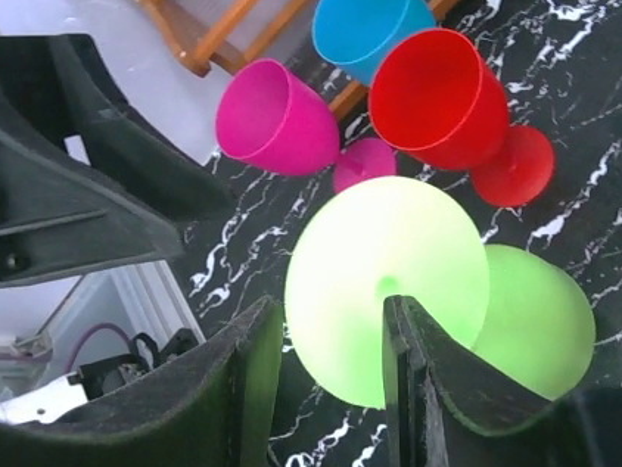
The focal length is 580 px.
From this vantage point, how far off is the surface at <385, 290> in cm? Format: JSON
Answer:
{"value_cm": 18.5}
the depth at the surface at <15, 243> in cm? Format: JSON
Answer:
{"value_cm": 25.6}
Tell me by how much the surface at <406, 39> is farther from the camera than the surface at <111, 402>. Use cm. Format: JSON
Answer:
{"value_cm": 30.4}
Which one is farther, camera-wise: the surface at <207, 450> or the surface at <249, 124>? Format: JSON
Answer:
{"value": "surface at <249, 124>"}
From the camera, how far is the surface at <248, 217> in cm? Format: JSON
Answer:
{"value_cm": 67.9}
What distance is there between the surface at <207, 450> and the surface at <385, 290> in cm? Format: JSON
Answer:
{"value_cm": 10.9}
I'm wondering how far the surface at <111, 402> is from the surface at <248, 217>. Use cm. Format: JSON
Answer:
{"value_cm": 60.1}
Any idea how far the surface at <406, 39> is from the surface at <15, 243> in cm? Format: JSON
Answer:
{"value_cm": 26.5}
